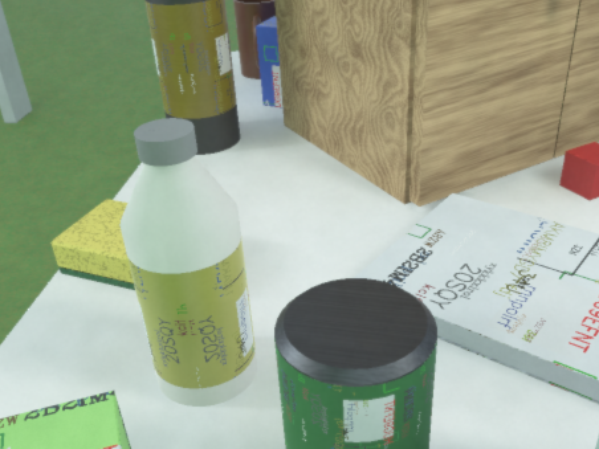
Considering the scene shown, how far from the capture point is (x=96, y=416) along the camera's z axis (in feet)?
0.976

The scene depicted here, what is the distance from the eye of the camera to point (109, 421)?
294 millimetres

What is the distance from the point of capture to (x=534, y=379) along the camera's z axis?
0.403 m

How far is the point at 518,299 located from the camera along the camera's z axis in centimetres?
44.2

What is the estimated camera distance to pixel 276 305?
48.1 cm

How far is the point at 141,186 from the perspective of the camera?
0.347m

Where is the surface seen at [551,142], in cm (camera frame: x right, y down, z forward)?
(23.6, -7.6, 63.6)

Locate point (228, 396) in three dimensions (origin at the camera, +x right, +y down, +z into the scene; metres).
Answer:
(-0.043, 0.104, 0.401)

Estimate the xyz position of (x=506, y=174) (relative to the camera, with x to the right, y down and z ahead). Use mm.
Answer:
(191, -46, 623)

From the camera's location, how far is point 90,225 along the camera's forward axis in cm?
53.3

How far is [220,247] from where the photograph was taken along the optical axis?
1.159 ft

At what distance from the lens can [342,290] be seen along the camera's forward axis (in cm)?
28.8
